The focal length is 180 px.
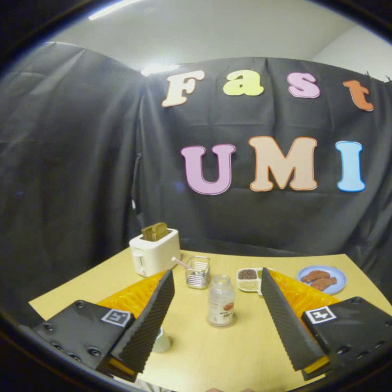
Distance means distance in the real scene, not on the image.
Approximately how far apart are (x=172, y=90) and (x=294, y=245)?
134.1 centimetres

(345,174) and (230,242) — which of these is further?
(230,242)

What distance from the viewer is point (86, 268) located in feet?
2.510

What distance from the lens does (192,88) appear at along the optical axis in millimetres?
971

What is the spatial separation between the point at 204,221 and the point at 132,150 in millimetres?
687

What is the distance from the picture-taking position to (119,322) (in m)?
0.058

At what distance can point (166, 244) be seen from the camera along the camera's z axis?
63.3cm

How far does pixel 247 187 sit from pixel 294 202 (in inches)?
9.82

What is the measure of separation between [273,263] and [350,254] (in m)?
0.492

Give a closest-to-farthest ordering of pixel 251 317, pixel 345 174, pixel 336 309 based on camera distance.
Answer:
pixel 336 309 < pixel 251 317 < pixel 345 174

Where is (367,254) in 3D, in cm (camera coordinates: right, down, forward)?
(88.2, 35.0, 55.5)

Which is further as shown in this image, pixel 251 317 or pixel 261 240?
pixel 261 240

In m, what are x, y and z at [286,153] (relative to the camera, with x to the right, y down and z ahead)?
(0.437, -0.250, 0.781)

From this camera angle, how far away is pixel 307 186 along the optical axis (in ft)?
2.451

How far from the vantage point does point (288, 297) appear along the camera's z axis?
0.083 metres

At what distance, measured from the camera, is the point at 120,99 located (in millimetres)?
953

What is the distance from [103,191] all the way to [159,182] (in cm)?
34.9

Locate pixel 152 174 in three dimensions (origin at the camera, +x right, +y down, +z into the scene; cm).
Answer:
(-27.6, -15.0, 108.8)

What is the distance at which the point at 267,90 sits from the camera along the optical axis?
78.3 centimetres

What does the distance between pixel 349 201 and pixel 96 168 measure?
1352mm

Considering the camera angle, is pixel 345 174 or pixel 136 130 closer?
pixel 345 174

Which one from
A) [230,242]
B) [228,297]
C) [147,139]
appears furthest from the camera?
[147,139]

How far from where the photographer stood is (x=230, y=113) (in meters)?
0.885
